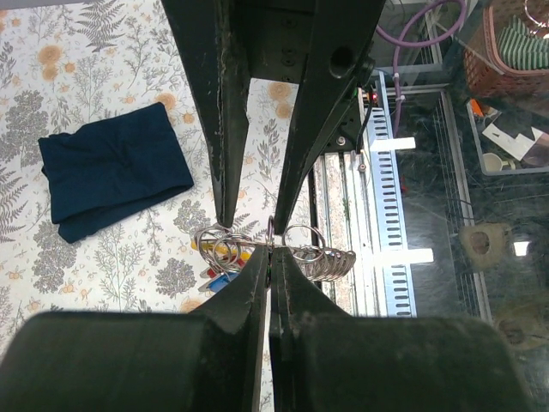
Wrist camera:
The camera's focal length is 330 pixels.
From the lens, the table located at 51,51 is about 632 mm away.
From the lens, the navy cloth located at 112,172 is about 524 mm away.
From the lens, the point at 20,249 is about 535 mm away.
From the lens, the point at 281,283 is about 96 mm away.
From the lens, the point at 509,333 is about 448 mm away.
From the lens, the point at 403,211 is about 502 mm away.
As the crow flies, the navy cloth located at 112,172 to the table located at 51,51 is 318 mm.
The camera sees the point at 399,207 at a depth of 504 mm.
